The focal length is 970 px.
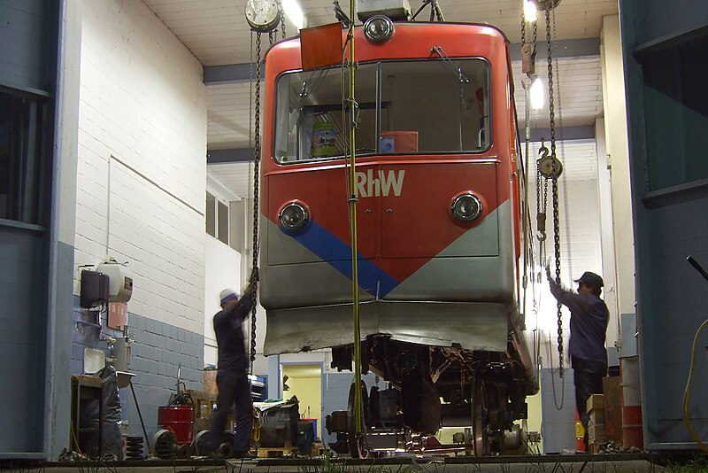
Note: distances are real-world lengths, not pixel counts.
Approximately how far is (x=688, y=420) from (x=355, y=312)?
1.88 meters

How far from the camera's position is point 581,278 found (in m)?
9.34

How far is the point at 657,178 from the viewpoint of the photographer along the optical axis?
227 inches

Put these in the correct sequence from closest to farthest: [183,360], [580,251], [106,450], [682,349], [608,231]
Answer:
[682,349]
[106,450]
[183,360]
[608,231]
[580,251]

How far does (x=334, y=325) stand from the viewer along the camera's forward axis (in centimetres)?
706

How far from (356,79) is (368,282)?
1619mm

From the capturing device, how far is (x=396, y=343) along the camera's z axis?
7555 millimetres

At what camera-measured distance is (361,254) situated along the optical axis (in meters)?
7.23

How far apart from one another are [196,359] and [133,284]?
127 inches

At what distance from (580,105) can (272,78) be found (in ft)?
42.6

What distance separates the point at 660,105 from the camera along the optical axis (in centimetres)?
583

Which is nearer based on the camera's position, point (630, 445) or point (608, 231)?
point (630, 445)

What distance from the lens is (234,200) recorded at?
2555 cm

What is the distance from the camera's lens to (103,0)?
1320 cm

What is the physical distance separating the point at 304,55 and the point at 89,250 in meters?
6.64

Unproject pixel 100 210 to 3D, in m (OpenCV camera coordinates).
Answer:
(-3.28, -0.34, 12.62)

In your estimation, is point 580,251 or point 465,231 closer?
point 465,231

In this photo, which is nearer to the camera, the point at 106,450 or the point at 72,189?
the point at 72,189

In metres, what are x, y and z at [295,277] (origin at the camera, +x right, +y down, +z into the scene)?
(-0.44, 0.31, 7.33)

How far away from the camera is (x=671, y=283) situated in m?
5.58

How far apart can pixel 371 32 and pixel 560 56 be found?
9508 mm

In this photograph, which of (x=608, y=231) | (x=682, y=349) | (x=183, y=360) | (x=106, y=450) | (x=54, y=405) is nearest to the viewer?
(x=682, y=349)

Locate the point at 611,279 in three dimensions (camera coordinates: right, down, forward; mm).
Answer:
(5129, 856, 19438)
